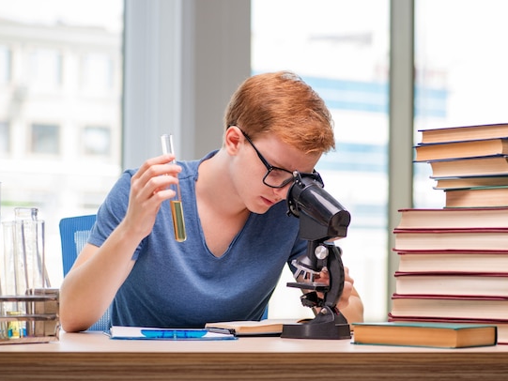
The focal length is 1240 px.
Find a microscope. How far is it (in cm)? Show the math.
Position in the image: (318, 258)
Edge pixels: (315, 172), (322, 337)
Size in the image = sqrt((322 - 315)^2 + (337 - 172)^2) = 165 px
True size: about 24.0 cm
Depth = focal length * true size / size in the image = 1240 * 24.0 / 165 = 180.4 cm
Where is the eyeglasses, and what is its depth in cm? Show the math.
Position in the image: (275, 171)
Edge pixels: (230, 126), (320, 181)
Size in the image = sqrt((320 - 230)^2 + (181 - 126)^2) = 105 px
True size: about 17.1 cm
Depth = focal length * true size / size in the image = 1240 * 17.1 / 105 = 201.9 cm
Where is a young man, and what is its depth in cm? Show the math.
Position in the image: (212, 221)
Edge pixels: (66, 328), (328, 112)
Size in the image = sqrt((328 - 66)^2 + (328 - 112)^2) = 340 px
True size: about 57.2 cm
Depth = focal length * true size / size in the image = 1240 * 57.2 / 340 = 208.6 cm
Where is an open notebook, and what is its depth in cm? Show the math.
Position in the image: (165, 334)
Edge pixels: (106, 332), (237, 338)
Size in the image = sqrt((237 - 106)^2 + (338 - 332)^2) = 131 px
True size: about 18.1 cm
Depth = focal length * true size / size in the image = 1240 * 18.1 / 131 = 171.3 cm
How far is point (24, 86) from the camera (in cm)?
297.1
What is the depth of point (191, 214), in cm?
215.0
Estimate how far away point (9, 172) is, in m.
2.965
